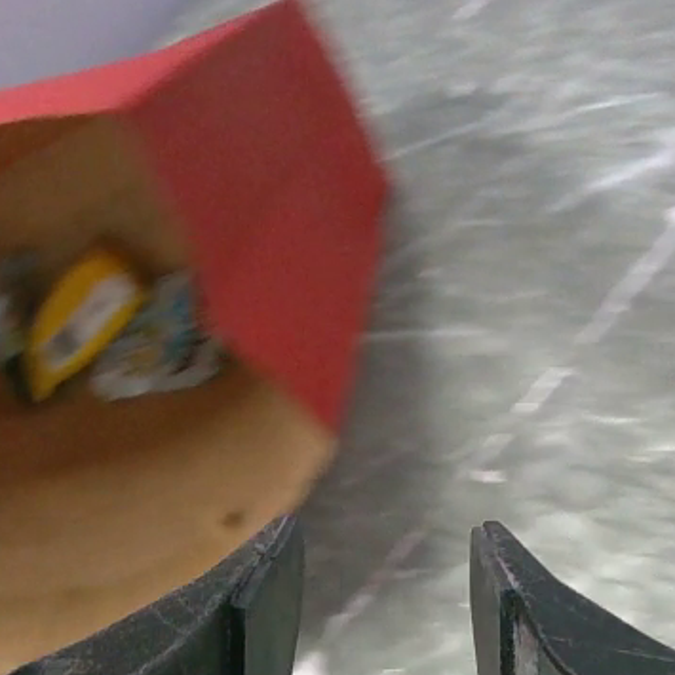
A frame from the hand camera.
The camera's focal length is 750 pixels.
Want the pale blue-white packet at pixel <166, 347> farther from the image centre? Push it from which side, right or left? right
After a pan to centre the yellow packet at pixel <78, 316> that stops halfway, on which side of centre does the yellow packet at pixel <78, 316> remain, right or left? left
